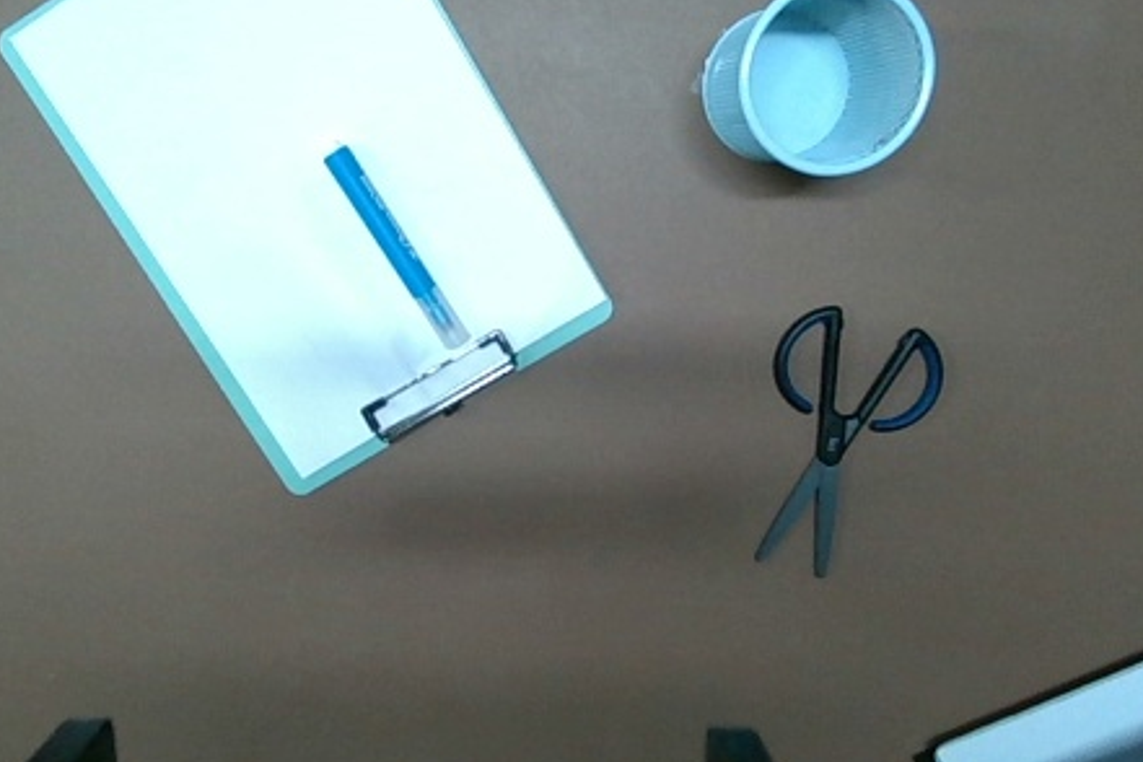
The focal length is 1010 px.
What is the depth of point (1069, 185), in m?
0.560
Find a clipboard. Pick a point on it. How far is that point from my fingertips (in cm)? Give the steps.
Where the fingertips would meet: pixel (419, 753), depth ~ 16.4 cm
Clipboard: pixel (268, 32), depth ~ 54.9 cm
Ahead = object depth - fingertip depth = 54.9 - 16.4 = 38.5 cm
Right of the fingertips ~ -10.9 cm
Down from the fingertips ~ -25.5 cm
Straight-line distance = sqrt(ahead**2 + right**2 + down**2) = sqrt(38.5**2 + (-10.9)**2 + (-25.5)**2) = 47.4 cm
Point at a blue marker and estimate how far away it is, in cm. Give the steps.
Pixel: (343, 164)
Edge pixels: (335, 153), (459, 345)
Size in the image = sqrt((459 - 335)**2 + (345 - 153)**2) = 229 px
Real size ~ 12.7 cm
Distance from the camera = focal length * real size / size in the image = 1010 * 12.7 / 229 = 56.0 cm
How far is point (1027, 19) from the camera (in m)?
0.542
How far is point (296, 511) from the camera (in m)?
0.608
